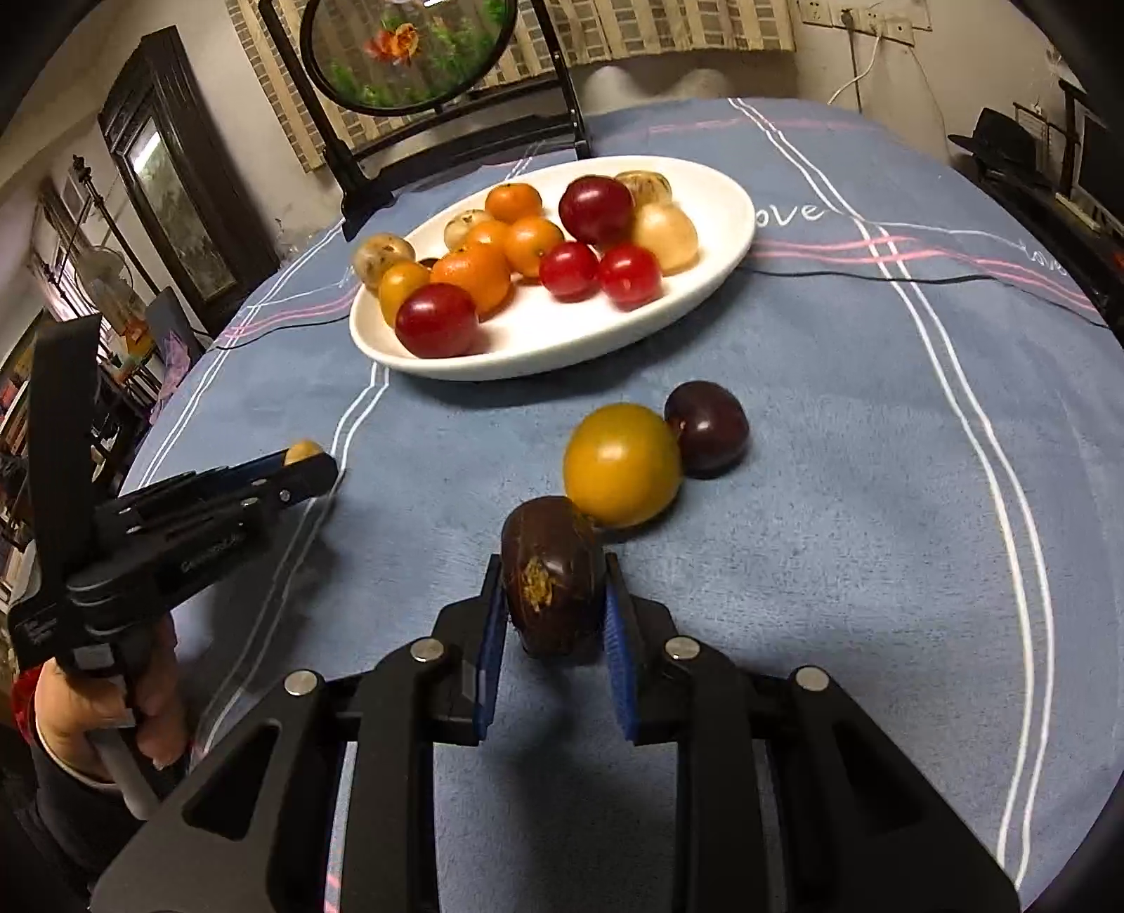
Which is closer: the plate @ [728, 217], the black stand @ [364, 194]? plate
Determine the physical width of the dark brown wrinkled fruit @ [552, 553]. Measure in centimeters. 2.6
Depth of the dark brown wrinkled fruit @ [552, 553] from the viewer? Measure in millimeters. 104
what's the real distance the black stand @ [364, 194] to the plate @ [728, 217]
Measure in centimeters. 55.5
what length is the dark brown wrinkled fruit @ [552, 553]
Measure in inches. 1.7
